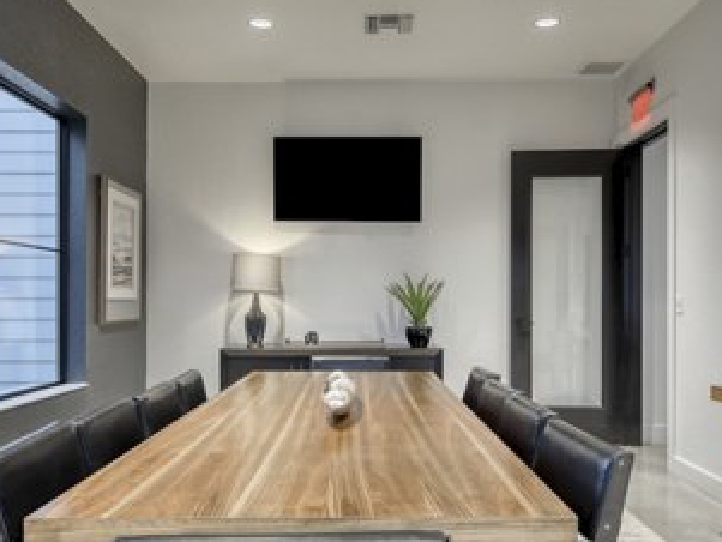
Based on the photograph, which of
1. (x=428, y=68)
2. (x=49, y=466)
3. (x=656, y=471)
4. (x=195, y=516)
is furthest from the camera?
(x=428, y=68)

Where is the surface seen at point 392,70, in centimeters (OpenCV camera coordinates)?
(25, -153, 531)

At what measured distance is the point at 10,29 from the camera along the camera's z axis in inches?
139

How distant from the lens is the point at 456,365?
17.9 ft

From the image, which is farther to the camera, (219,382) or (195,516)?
(219,382)

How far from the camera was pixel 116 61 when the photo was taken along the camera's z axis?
497 cm

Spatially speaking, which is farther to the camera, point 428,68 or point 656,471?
point 428,68

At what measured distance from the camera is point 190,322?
5.55m

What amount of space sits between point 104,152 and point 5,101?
92cm

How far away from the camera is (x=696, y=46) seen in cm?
405

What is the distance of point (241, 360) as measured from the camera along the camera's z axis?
497cm

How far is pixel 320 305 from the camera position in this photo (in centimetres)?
554

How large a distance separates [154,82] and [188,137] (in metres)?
0.52

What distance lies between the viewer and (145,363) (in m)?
5.52

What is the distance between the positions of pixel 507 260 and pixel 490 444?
12.5 feet

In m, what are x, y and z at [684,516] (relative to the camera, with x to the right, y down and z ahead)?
(1.71, 1.30, 3.49)

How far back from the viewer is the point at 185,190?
5.63 meters

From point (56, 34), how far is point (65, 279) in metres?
1.49

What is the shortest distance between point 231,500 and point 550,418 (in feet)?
3.17

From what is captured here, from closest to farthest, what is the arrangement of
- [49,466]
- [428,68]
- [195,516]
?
[195,516] < [49,466] < [428,68]

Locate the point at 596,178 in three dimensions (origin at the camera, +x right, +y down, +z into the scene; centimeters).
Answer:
(183, -71, 527)

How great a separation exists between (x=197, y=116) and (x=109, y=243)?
1446 mm
